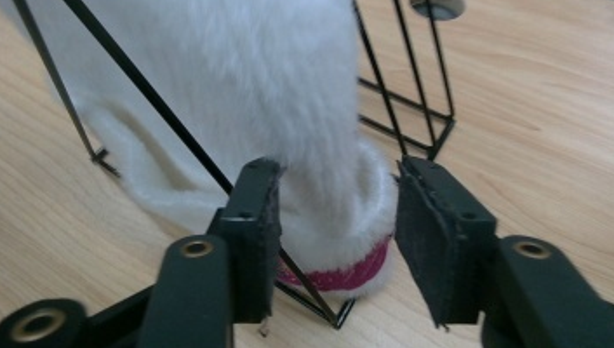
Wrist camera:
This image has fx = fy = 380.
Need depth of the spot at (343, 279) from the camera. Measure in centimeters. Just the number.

18.1

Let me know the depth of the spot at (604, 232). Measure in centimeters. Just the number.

22.0

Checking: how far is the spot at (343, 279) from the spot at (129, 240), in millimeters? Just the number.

129

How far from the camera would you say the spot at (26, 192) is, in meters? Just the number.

0.241

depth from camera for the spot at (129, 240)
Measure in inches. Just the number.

8.8

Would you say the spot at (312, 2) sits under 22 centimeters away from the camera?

yes

